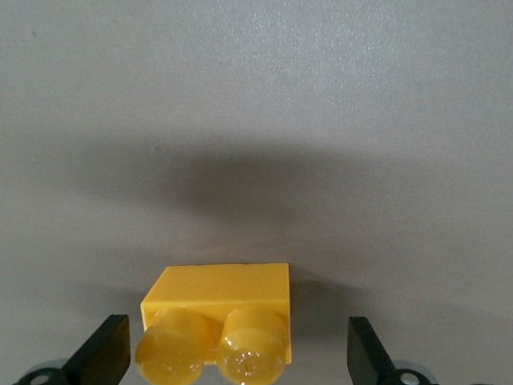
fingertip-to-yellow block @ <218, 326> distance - 0.6 inches
